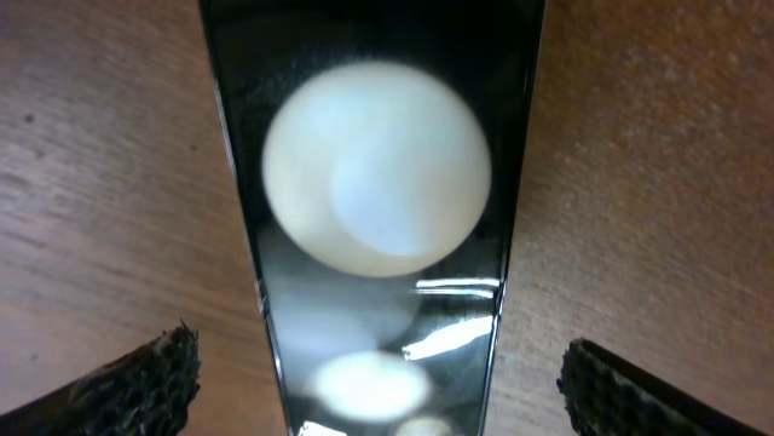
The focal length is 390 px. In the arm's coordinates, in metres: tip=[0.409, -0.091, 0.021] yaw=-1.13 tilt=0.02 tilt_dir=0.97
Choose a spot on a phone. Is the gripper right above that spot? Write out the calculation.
Phone: at (382, 340)
Going straight down, the gripper lands at: (385, 293)
Gap right in the image: about -0.001 m
Gap up in the image: about -0.018 m
Image right, in the arm's axes = (cos(yaw), sin(yaw)) = (cos(-1.13), sin(-1.13)) = (0.427, -0.904)
Image up, in the arm's axes = (-sin(yaw), cos(yaw)) = (0.904, 0.427)
Move = gap right * image right + gap up * image up = -0.001 * (0.427, -0.904) + (-0.018) * (0.904, 0.427) = (-0.017, -0.007) m
Target = tip + move = (0.409, -0.091) + (-0.017, -0.007) = (0.392, -0.098) m
Distance to move = sqrt((-0.017)^2 + (-0.007)^2) = 0.018 m
Lined up (within 0.02 m)? 0.018 < 0.02, so yes
